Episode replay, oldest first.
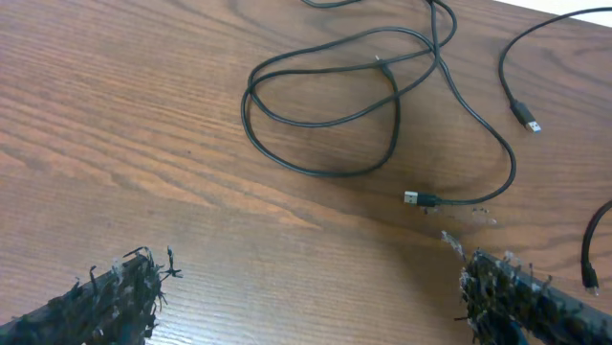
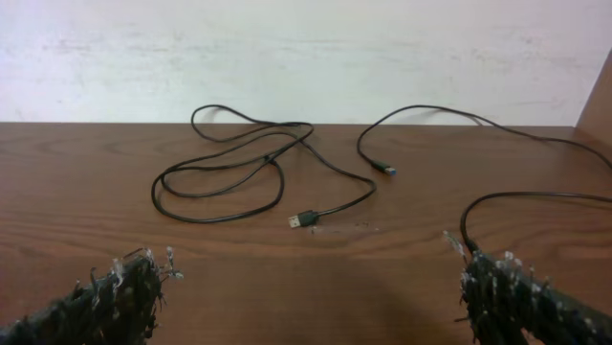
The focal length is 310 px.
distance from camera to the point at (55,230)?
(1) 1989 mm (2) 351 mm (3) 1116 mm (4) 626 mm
(2) 351 mm
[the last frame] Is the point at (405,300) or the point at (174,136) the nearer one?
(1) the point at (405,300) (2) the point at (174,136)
(1) the point at (405,300)
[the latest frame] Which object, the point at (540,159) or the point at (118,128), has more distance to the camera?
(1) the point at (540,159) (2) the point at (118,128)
(2) the point at (118,128)
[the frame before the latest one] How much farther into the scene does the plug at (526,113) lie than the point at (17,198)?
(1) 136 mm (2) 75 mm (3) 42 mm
(2) 75 mm
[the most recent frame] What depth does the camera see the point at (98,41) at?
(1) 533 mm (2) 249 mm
(1) 533 mm
